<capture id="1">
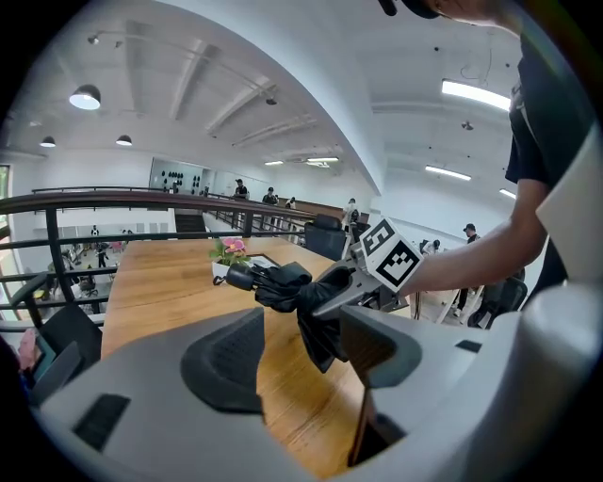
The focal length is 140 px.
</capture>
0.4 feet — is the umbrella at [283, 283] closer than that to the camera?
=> Nope
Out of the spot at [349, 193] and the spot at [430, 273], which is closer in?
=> spot at [430, 273]
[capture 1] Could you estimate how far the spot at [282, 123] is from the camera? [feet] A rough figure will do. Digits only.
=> 11
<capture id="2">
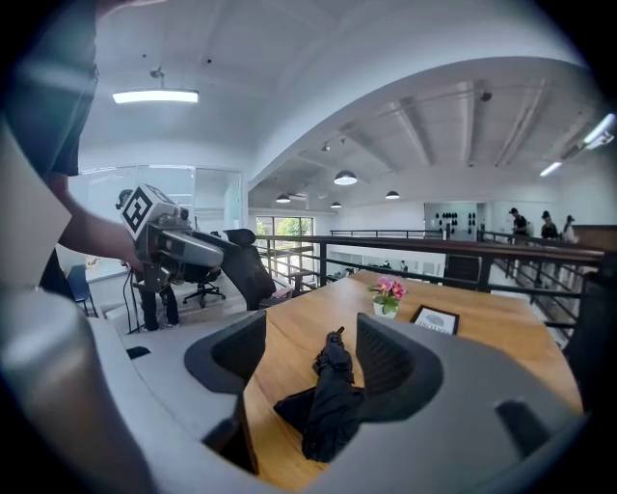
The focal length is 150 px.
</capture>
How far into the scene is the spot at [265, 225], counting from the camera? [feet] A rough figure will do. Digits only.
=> 19
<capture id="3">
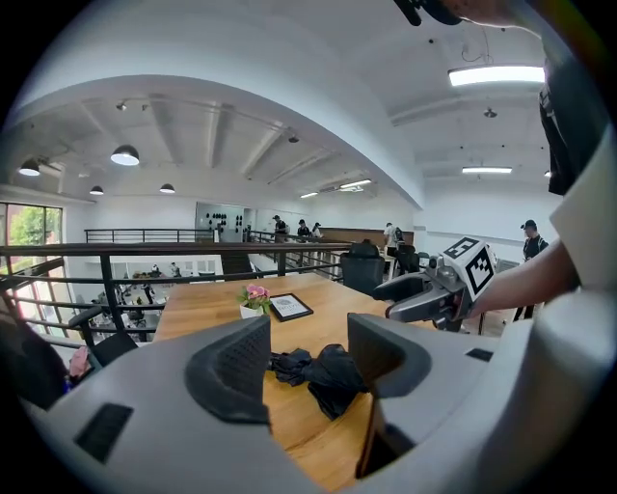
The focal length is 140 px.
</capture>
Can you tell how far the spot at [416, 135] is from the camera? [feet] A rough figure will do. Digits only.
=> 8
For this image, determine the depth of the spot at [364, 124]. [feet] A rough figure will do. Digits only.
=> 5
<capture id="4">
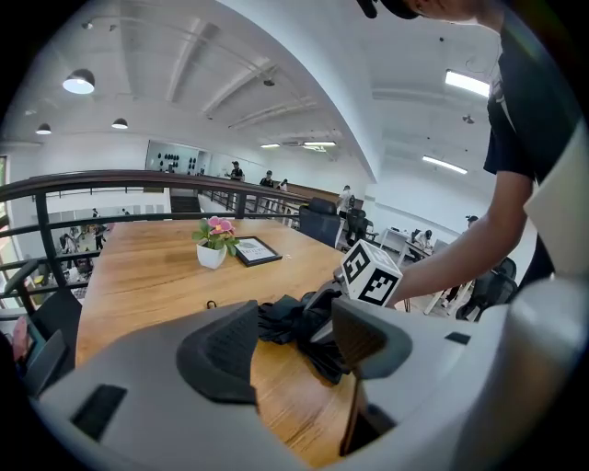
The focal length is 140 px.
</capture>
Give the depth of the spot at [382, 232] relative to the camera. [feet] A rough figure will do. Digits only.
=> 14
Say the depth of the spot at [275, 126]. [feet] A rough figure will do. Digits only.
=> 14
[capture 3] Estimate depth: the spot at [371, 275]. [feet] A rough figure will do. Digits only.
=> 5
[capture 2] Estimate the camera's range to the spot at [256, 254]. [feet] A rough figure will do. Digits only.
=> 5
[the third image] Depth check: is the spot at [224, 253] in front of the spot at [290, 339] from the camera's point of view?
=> Nope
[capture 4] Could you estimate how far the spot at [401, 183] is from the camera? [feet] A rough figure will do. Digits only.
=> 12
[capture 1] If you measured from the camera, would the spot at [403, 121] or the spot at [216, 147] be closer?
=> spot at [403, 121]
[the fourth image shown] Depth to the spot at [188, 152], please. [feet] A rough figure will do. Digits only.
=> 14
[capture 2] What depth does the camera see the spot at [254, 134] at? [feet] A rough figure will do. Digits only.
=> 9
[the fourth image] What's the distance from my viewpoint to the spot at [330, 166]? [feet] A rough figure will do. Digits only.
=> 16
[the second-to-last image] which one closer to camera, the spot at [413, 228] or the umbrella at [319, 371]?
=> umbrella at [319, 371]
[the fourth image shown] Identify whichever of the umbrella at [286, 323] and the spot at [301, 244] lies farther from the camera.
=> spot at [301, 244]
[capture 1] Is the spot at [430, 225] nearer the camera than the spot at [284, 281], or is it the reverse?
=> spot at [284, 281]
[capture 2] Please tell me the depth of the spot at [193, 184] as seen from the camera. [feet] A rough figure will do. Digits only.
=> 7
